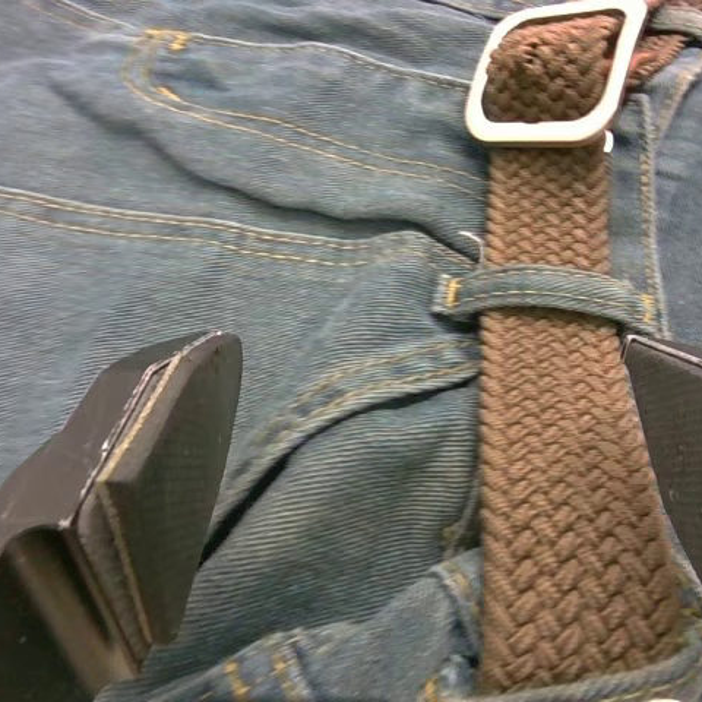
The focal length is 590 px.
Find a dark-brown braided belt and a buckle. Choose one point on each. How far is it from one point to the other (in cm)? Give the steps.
Dark-brown braided belt: at (581, 571), depth ≈ 9.8 cm
Buckle: at (574, 132), depth ≈ 15.4 cm
Offset across the image ≈ 9.6 cm
Depth offset = 15.4 - 9.8 = 5.6 cm
Total distance = √(offset across the image² + depth offset²) = √(9.6² + 5.6²) = 11.1 cm
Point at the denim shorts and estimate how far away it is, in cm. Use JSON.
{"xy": [151, 171], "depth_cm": 18.1}
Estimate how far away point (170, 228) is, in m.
0.171
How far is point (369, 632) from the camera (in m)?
0.101
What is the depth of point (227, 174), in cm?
17.7
